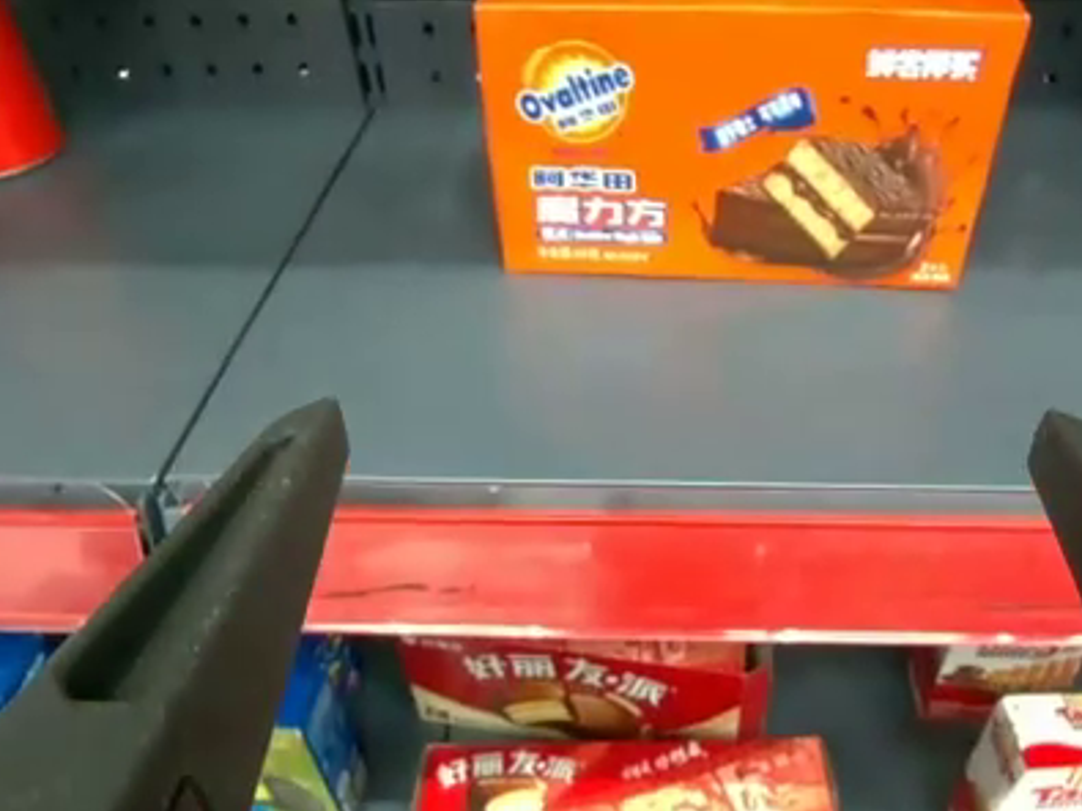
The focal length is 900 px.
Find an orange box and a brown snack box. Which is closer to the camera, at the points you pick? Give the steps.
Orange box: pixel (740, 116), depth ≈ 32.3 cm
Brown snack box: pixel (601, 691), depth ≈ 59.6 cm
Compare the depths: 32.3 < 59.6
Closer: orange box
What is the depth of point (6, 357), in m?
0.320
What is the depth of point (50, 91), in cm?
48.6
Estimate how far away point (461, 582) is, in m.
0.271
